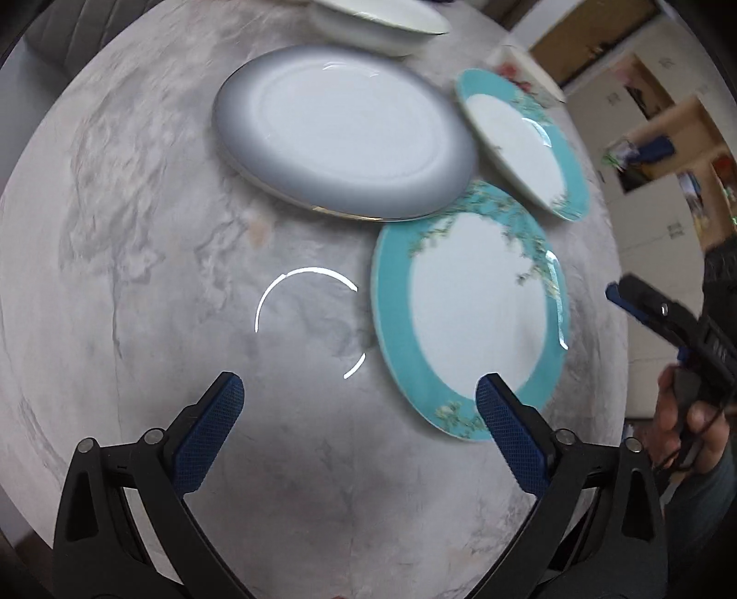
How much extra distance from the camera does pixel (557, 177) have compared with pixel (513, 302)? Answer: Roughly 2.5 inches
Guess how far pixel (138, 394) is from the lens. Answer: Roughly 4.6 inches
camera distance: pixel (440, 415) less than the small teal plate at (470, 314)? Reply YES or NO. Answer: YES
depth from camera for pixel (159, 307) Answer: Roughly 5.1 inches
